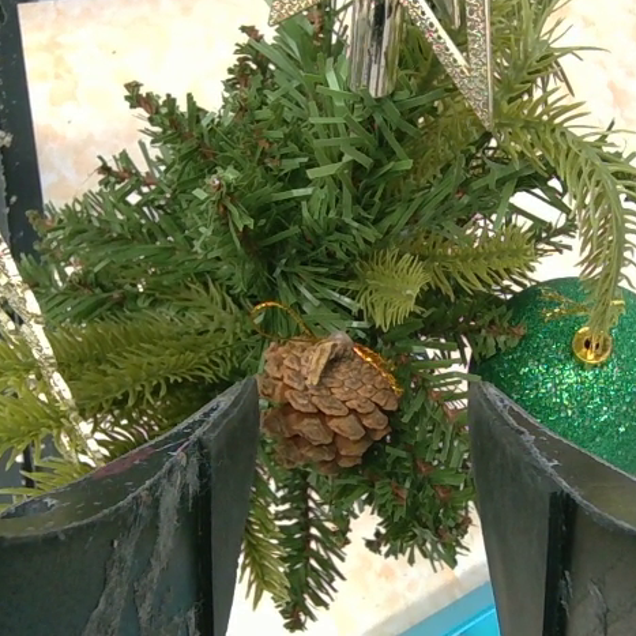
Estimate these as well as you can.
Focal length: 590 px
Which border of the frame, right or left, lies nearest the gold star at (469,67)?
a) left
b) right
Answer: b)
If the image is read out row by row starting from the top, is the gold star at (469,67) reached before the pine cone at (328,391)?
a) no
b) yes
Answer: b)
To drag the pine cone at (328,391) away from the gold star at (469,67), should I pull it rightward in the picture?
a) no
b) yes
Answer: a)
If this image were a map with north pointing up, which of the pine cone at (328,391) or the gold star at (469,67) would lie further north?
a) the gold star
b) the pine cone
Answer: a)
